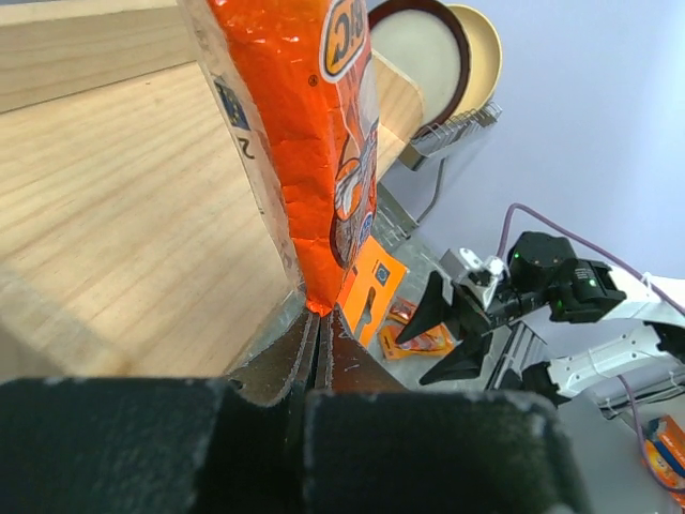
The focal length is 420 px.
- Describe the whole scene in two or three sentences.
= In the foreground, dark gripper jaws pinch the end of a shiny orange package next to a light wooden structure. On the right, a black and white robot arm with a purple cable reaches in near more orange packages lying on a grey surface. Round plates stand in a metal rack near the top, against a plain pale wall.
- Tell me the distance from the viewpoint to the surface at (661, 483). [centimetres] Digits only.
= 99.4
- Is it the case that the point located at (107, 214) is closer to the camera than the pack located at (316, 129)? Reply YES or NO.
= NO
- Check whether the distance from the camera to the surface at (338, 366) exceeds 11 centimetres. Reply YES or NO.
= NO
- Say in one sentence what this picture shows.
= A gripper holds an orange BIC package beside a pale wooden surface, with another robot arm, more orange packages and a rack of plates in view.
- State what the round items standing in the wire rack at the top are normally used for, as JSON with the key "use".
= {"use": "serving and eating food"}
